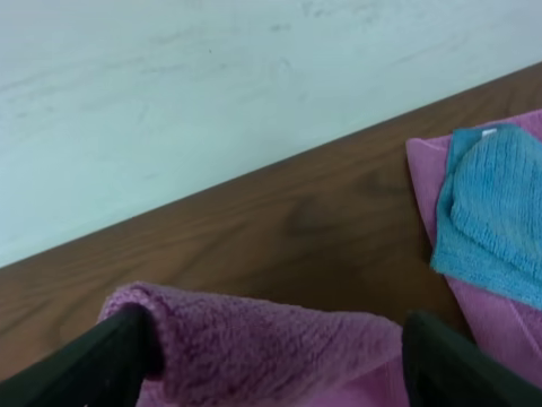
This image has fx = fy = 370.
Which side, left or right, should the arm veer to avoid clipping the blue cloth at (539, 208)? Left
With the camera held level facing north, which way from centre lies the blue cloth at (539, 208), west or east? East
